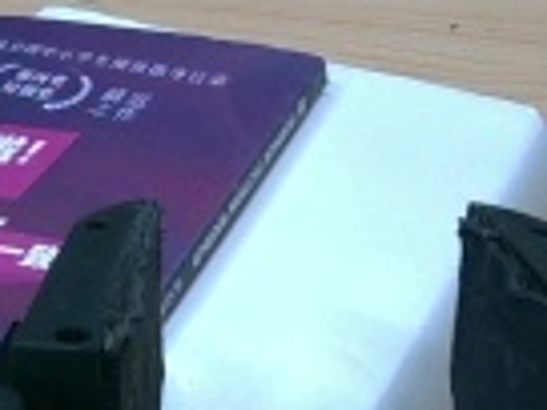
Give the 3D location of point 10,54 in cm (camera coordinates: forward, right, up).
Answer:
(21.9, -6.6, 3.8)

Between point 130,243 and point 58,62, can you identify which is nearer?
point 130,243

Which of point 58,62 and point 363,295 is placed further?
point 58,62

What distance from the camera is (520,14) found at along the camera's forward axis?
0.30 metres

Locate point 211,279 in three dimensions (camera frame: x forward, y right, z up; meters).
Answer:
(0.162, -0.012, -0.014)

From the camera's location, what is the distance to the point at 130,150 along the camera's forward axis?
18.3 centimetres

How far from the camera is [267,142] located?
0.598 feet

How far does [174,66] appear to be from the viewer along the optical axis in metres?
0.21

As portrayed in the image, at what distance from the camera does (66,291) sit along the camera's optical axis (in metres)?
0.08

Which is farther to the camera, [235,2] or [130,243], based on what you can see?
[235,2]

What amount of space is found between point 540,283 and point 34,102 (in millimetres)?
145

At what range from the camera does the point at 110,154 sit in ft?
0.60

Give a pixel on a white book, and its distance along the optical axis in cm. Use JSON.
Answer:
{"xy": [355, 307], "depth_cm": 15.5}

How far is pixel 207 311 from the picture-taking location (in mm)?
157

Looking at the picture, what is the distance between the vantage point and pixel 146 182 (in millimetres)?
175

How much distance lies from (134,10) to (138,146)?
15.6 centimetres

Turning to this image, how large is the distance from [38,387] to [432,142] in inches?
5.09

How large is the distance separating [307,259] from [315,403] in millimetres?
32
